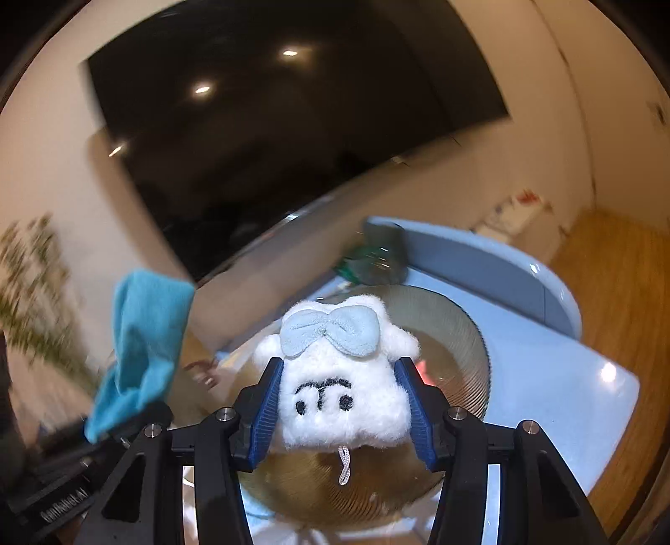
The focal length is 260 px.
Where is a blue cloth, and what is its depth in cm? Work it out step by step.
Pixel: (350, 328)
Opposite edges: (279, 332), (379, 330)
Size in pixels = √((379 − 279)² + (332 − 330)²) = 100 px
Real size ≈ 4.9 cm
Depth = focal length × real size ÷ size in pixels = 260 × 4.9 ÷ 100 = 12.7 cm
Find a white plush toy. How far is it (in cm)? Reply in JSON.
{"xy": [340, 394], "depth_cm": 10.0}
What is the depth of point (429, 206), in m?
0.65
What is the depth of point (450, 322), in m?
0.25
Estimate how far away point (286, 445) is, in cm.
9.9
